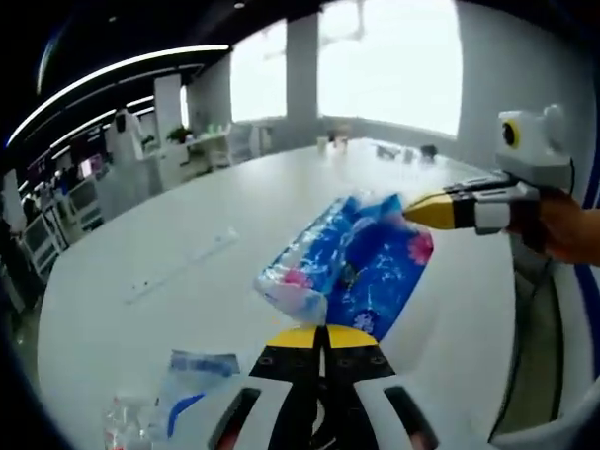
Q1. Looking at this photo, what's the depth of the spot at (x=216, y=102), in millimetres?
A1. Roughly 4010 mm.

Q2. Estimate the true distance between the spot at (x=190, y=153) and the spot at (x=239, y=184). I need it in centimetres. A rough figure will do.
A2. The distance is about 502 cm.

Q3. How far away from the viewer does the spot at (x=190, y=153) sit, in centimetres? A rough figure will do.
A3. Approximately 469 cm.

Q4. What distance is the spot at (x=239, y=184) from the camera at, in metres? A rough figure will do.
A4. It's about 0.76 m away.

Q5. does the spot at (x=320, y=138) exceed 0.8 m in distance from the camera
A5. Yes

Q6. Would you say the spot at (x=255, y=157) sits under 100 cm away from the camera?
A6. No

